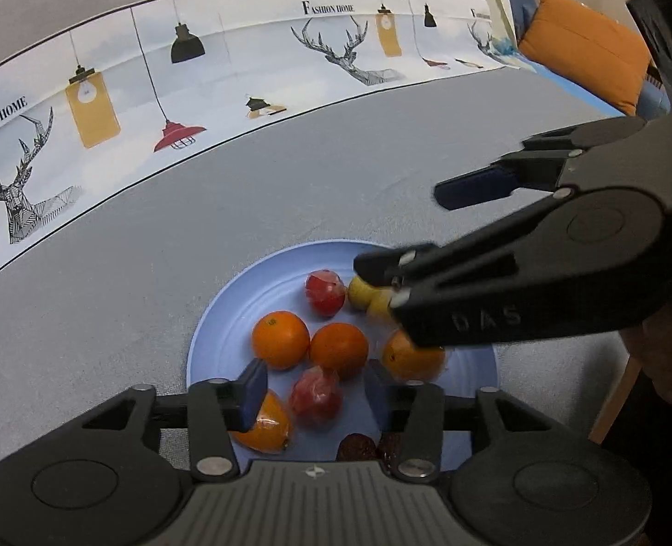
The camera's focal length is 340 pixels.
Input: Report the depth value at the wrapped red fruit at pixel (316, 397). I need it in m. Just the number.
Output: 0.171
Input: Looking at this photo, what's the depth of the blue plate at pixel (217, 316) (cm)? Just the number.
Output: 21.4
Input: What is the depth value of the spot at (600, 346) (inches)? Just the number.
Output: 8.7
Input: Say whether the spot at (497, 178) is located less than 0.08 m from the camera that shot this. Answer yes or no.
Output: No.
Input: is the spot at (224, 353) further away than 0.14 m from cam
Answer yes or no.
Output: Yes.
